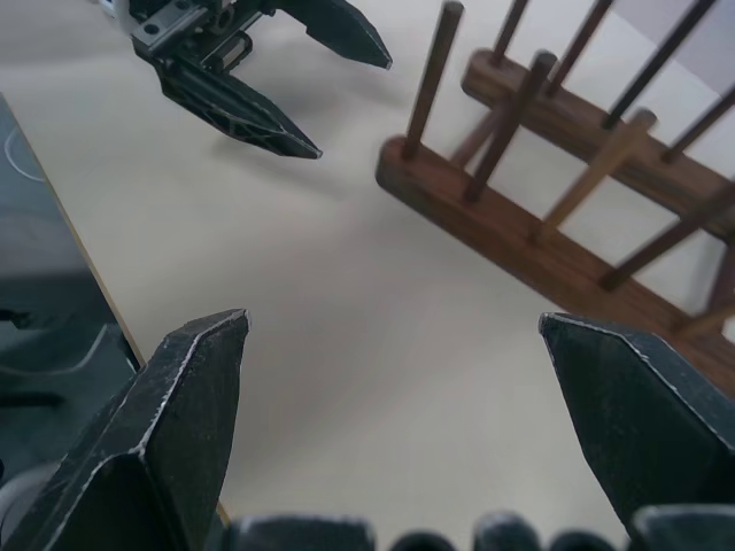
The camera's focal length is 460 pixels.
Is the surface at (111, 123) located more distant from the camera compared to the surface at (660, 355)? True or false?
True
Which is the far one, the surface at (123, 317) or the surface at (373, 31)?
surface at (373, 31)
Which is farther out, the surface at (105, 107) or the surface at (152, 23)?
surface at (105, 107)
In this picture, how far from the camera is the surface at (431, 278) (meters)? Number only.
0.218
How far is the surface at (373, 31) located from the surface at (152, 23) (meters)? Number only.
0.108
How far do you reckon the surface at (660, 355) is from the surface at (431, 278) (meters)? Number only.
0.147
